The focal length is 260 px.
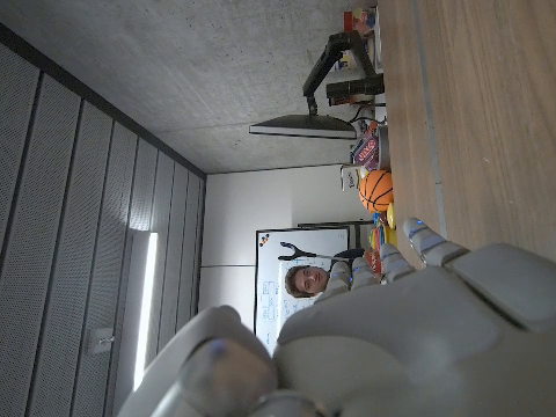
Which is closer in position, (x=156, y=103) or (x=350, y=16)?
(x=350, y=16)

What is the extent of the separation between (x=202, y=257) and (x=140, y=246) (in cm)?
72.9

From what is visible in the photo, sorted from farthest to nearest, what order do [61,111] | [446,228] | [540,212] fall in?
[61,111], [446,228], [540,212]

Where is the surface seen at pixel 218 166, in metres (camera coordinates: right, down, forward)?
(-0.542, -0.357, 2.510)

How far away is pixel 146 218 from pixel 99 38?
1015 mm

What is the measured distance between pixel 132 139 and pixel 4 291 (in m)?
1.04

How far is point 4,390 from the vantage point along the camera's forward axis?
1.17m

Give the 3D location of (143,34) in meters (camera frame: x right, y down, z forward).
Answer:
(-0.599, -0.722, 1.280)

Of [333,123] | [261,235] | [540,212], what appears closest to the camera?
[540,212]

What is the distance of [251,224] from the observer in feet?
8.07

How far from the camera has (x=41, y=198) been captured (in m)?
1.37

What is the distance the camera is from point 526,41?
0.460 ft

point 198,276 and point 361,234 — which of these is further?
point 198,276

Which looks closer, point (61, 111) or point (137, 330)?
point (61, 111)

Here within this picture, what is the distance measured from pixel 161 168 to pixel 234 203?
27.12 inches

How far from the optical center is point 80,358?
1448mm

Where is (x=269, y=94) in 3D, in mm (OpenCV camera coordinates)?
(-42, -630, 1601)

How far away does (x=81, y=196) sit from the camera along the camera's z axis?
154.5 cm

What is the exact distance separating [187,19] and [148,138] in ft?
3.41

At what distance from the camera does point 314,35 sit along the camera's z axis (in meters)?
1.22

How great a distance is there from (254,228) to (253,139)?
0.77 m

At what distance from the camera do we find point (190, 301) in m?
2.32

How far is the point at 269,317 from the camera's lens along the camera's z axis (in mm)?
1974
